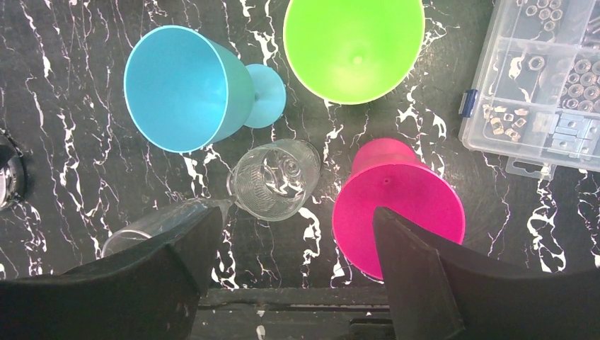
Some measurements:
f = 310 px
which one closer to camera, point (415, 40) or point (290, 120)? Point (415, 40).
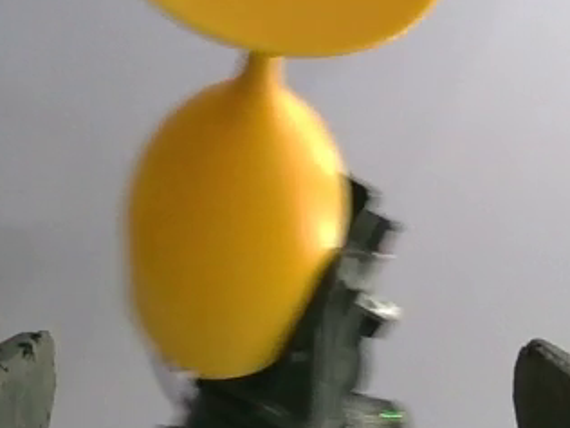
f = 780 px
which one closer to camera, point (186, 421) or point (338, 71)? Point (186, 421).
